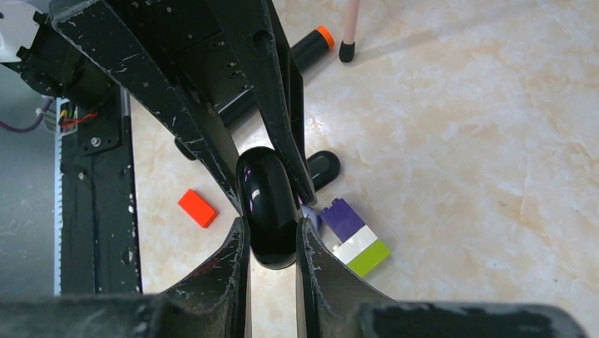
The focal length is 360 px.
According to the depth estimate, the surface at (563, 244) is 36.6 cm from the camera.
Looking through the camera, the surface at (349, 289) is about 7.8 cm away.
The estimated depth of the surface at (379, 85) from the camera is 45.8 cm.
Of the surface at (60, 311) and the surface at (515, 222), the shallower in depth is the surface at (60, 311).
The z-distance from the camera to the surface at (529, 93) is 41.6 cm.
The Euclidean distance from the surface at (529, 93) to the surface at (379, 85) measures 16.7 cm.
